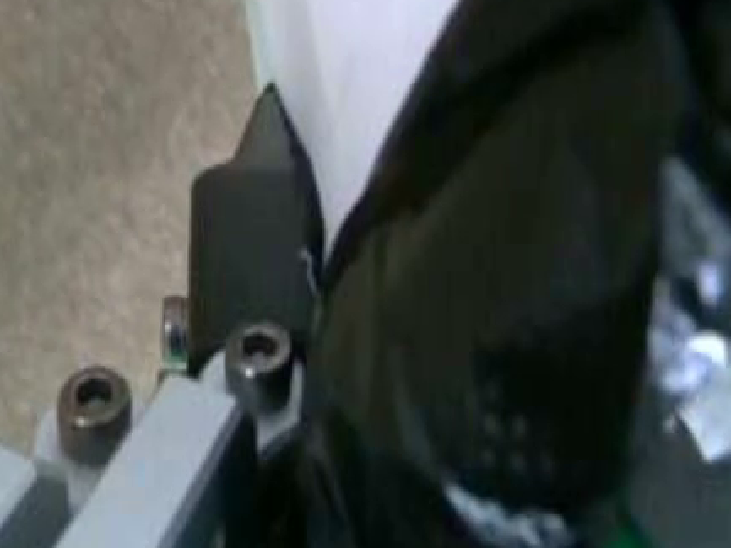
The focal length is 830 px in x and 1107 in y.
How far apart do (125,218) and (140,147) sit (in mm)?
24

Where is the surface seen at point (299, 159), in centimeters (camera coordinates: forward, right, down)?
(12.5, -1.0, -1.3)

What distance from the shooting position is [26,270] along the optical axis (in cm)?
31.4

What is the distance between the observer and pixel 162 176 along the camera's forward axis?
35.2 centimetres

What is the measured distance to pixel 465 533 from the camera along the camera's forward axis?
7.0cm

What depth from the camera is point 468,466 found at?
6.8cm

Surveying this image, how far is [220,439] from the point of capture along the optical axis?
0.267ft

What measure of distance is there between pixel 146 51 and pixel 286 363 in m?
0.265

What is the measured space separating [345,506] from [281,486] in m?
0.018

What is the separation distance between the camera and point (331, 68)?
0.410 ft

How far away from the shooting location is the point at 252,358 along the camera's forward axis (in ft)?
0.322

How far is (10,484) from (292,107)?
0.234 ft

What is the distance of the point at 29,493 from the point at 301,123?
0.068 meters

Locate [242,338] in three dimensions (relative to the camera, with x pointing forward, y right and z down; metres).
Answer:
(0.100, -0.015, 0.006)

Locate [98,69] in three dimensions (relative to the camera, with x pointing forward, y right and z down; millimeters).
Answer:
(322, -109, -63)

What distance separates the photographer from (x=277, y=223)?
0.115 metres

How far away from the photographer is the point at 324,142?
0.413ft
